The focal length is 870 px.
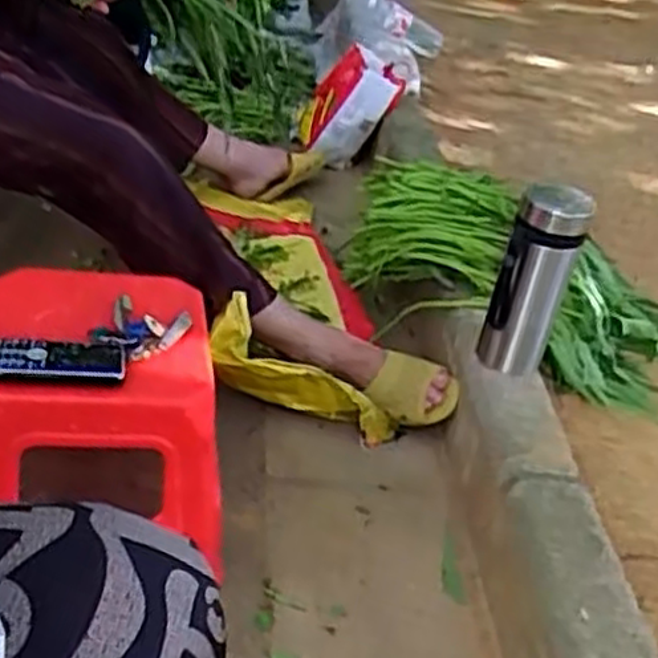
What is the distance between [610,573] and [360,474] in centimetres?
35.3

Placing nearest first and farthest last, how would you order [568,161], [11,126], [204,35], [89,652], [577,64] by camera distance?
[89,652] → [11,126] → [204,35] → [568,161] → [577,64]

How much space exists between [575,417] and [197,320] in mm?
536

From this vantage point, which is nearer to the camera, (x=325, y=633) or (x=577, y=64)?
(x=325, y=633)

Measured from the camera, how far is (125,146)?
99.7 cm

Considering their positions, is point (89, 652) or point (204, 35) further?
point (204, 35)

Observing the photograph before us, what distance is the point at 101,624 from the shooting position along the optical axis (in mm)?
341

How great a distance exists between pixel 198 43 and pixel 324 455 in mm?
619

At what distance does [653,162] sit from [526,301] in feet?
3.435

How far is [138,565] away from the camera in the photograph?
0.365 metres

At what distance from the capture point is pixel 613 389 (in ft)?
4.050

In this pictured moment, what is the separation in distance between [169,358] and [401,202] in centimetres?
50.1

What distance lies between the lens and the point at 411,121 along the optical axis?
1.838 metres

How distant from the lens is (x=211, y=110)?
1848 mm

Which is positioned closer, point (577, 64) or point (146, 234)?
point (146, 234)

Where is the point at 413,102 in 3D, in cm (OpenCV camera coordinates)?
(17.2, -46.6, 187.7)

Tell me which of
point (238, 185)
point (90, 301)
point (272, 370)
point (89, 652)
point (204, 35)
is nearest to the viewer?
point (89, 652)

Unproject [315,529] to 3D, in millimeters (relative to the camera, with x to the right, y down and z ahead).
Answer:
(-17, 239, 1026)

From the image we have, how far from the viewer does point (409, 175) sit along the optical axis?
1217 mm

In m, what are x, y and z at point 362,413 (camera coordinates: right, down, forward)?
(0.043, 0.109, 1.129)

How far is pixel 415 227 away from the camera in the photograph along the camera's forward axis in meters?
1.234

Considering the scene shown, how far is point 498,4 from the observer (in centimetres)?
273.9

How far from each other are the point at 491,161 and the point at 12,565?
165.4 cm
